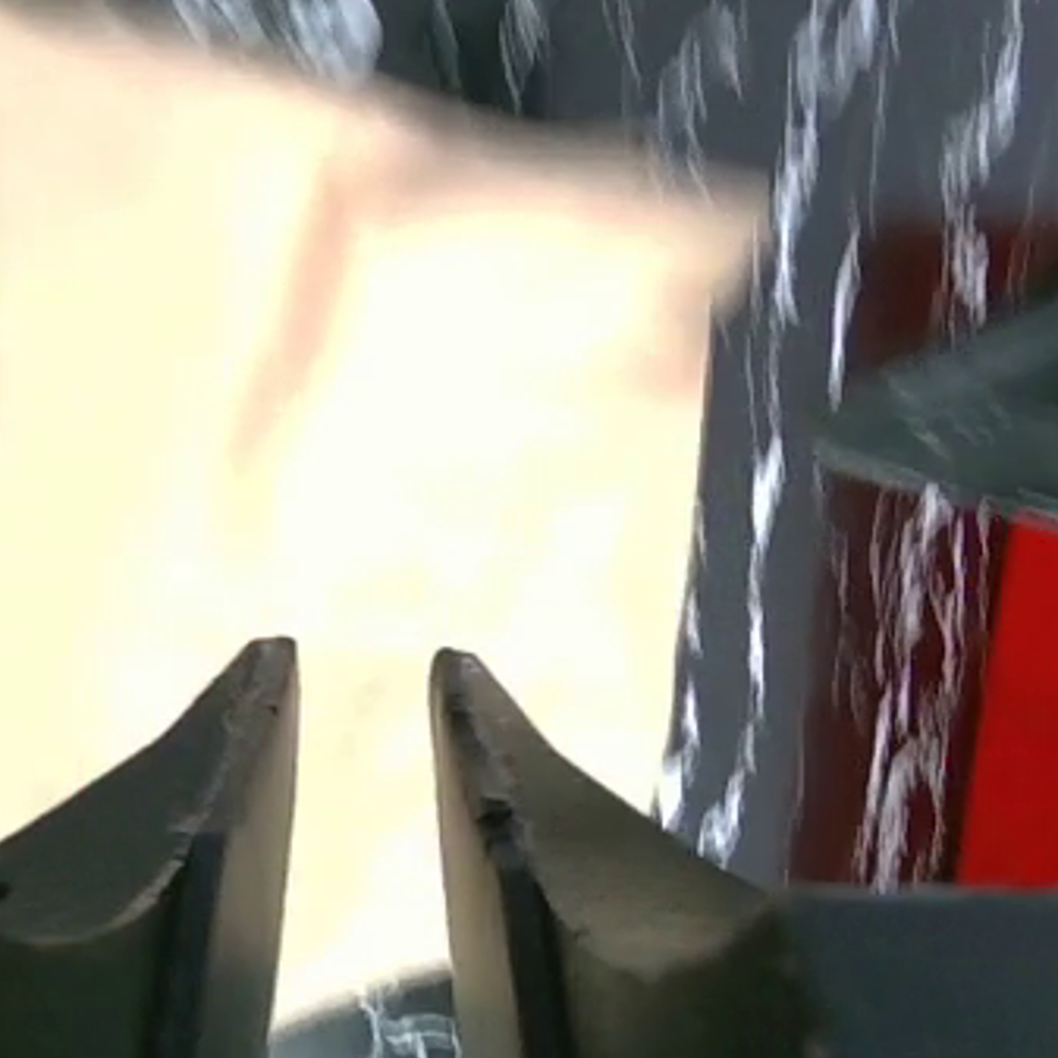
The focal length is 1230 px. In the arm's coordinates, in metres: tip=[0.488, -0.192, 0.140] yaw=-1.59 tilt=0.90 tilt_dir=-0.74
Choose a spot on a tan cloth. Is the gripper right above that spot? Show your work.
Tan cloth: pixel (202, 350)
Where the gripper would land: (4, 513)
Gap right in the image: about 0.040 m
Gap up in the image: about 0.029 m
Image right, in the arm's axes = (cos(yaw), sin(yaw)) = (cos(-1.59), sin(-1.59)) = (-0.019, -1.000)
Image up, in the arm's axes = (-sin(yaw), cos(yaw)) = (1.000, -0.019)
Move = gap right * image right + gap up * image up = 0.040 * (-0.019, -1.000) + 0.029 * (1.000, -0.019) = (0.028, -0.041) m
New position = tip + move = (0.488, -0.192) + (0.028, -0.041) = (0.516, -0.233) m
Distance to move = sqrt(0.028^2 + (-0.041)^2) = 0.050 m
Lined up (within 0.02 m)? 0.050 >= 0.02, so no
